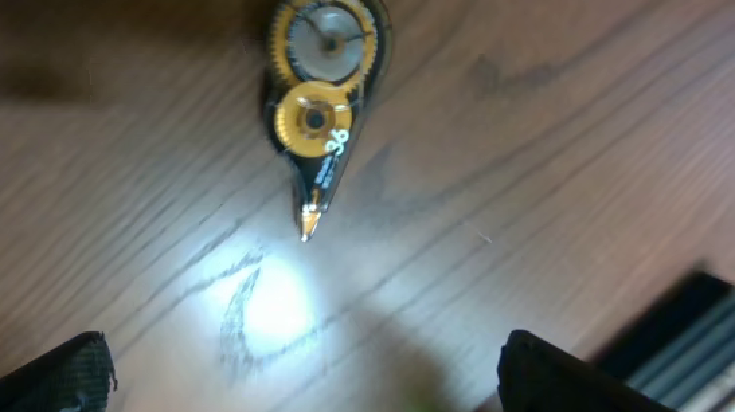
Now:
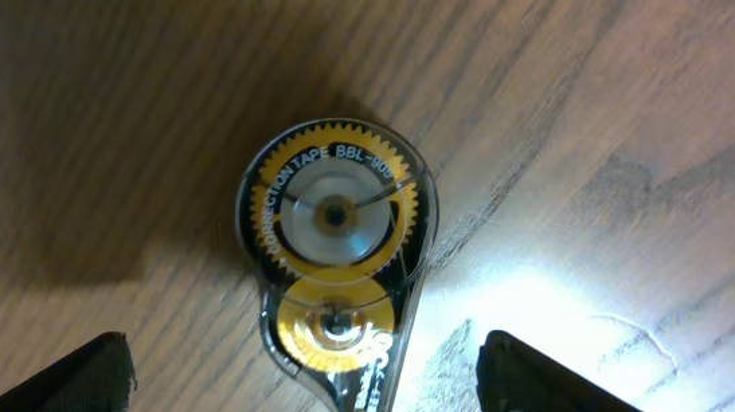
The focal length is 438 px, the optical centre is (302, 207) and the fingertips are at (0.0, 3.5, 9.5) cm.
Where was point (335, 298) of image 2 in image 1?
[320, 97]
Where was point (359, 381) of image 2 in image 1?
[321, 163]
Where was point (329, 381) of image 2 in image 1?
[301, 162]
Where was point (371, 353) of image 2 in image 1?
[333, 143]
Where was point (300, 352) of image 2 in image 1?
[287, 137]
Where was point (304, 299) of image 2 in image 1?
[298, 99]
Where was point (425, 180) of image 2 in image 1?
[385, 34]
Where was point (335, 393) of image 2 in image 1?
[303, 170]
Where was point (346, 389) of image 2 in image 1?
[311, 168]
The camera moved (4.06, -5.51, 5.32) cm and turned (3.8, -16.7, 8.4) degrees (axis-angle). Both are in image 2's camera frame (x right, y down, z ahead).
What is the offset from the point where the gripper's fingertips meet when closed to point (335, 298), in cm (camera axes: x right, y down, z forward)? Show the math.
Match in image 1: (320, 97)
Lens distortion: small
Corrected for the turn = (320, 97) rotated by (-3.8, 16.7, -8.4) degrees = (436, 112)
Shift in y = 112 − 298 = -186 px
Pixels from centre = 112 − 207 = -95 px
Depth = (focal length × move down − pixels from centre × move ahead) / shift = (438 × (-5.51) − (-95) × 5.32) / (-186) = (-2413.38 − (-505.4)) / (-186) = -1907.98 / (-186) = 10.3 cm
Right of the camera = (x − centre x) × depth / focal length = (335 − 302) × 10.3 / 438 = 0.8 cm
Down from the camera = (y − centre y) × depth / focal length = (298 − 207) × 10.3 / 438 = 2.1 cm
From the fingertips = (right, down, depth) − fingertips = (0.8, 2.1, 10.3) − (0.0, 3.5, 9.5) = (0.8, -1.4, 0.8) cm
Between the fingers? maybe
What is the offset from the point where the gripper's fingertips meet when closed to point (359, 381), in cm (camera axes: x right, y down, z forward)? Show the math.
Match in image 1: (321, 163)
Lens distortion: small
Corrected for the turn = (321, 163) rotated by (-3.8, 16.7, -8.4) degrees = (449, 179)
Shift in y = 179 − 381 = -202 px
Pixels from centre = 179 − 207 = -28 px
Depth = (focal length × move down − pixels from centre × move ahead) / shift = (438 × (-5.51) − (-28) × 5.32) / (-202) = (-2413.38 − (-148.96)) / (-202) = -2264.42 / (-202) = 11.2 cm
Right of the camera = (x − centre x) × depth / focal length = (359 − 302) × 11.2 / 438 = 1.5 cm
Down from the camera = (y − centre y) × depth / focal length = (381 − 207) × 11.2 / 438 = 4.4 cm
From the fingertips = (right, down, depth) − fingertips = (1.5, 4.4, 11.2) − (0.0, 3.5, 9.5) = (1.5, 0.9, 1.7) cm
Between the fingers? maybe
